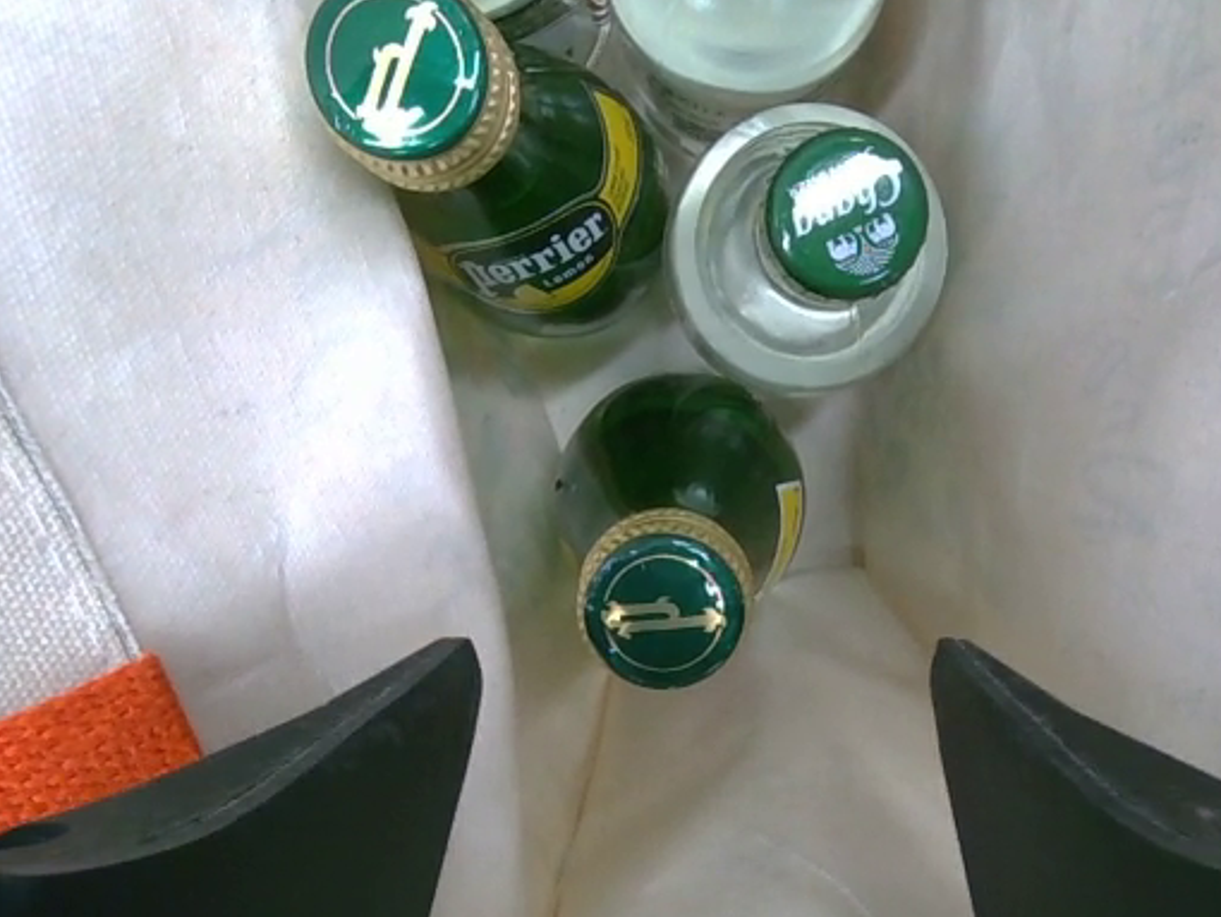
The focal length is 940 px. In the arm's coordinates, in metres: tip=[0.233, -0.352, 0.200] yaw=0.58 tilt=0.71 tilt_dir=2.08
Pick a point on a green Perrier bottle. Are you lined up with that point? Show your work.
Green Perrier bottle: pixel (678, 487)
Spot straight below the gripper: (701, 663)
Offset right in the image ~ -0.004 m
Offset up in the image ~ 0.023 m
Image right, in the arm's axes = (cos(yaw), sin(yaw)) = (cos(0.58), sin(0.58)) = (0.836, 0.548)
Image up, in the arm's axes = (-sin(yaw), cos(yaw)) = (-0.548, 0.836)
Move = offset right * image right + offset up * image up = -0.004 * (0.836, 0.548) + 0.023 * (-0.548, 0.836) = (-0.016, 0.017) m
Target = tip + move = (0.233, -0.352) + (-0.016, 0.017) = (0.217, -0.335) m
Distance to move = sqrt((-0.016)**2 + 0.017**2) = 0.023 m
Lined up (within 0.02 m)? 0.023 >= 0.02, so no
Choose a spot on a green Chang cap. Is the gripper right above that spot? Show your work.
Green Chang cap: pixel (848, 216)
Spot straight below the gripper: (701, 663)
Offset right in the image ~ 0.024 m
Offset up in the image ~ 0.070 m
Image right, in the arm's axes = (cos(yaw), sin(yaw)) = (cos(0.58), sin(0.58)) = (0.836, 0.548)
Image up, in the arm's axes = (-sin(yaw), cos(yaw)) = (-0.548, 0.836)
Move = offset right * image right + offset up * image up = 0.024 * (0.836, 0.548) + 0.070 * (-0.548, 0.836) = (-0.018, 0.072) m
Target = tip + move = (0.233, -0.352) + (-0.018, 0.072) = (0.215, -0.280) m
Distance to move = sqrt((-0.018)**2 + 0.072**2) = 0.074 m
Lined up (within 0.02 m)? 0.074 >= 0.02, so no
